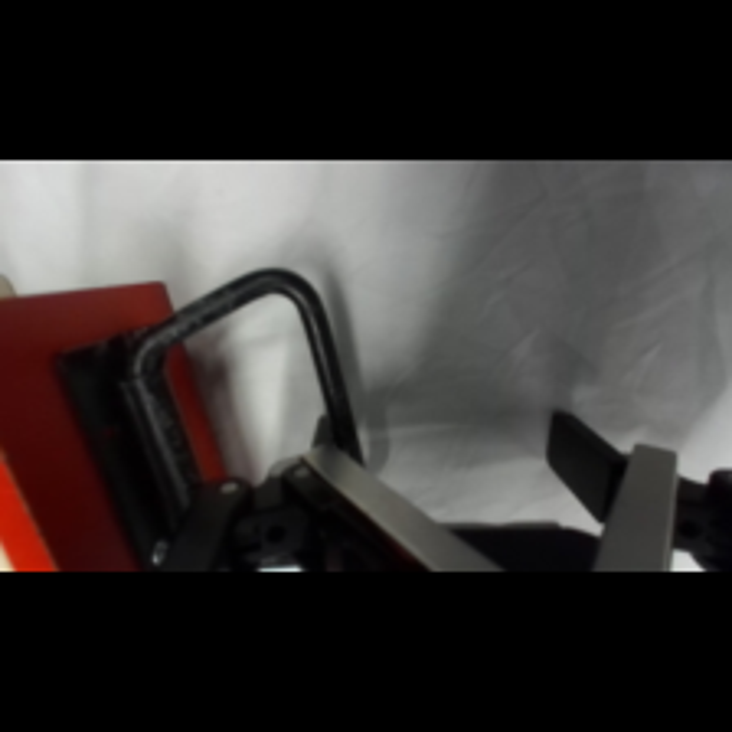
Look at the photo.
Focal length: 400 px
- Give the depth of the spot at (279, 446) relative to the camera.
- 6.7in
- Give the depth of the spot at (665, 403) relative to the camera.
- 5.7in
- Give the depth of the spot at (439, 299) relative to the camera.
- 5.7in
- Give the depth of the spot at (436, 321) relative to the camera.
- 5.8in
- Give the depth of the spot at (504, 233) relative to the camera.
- 5.3in
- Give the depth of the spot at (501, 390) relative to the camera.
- 6.0in
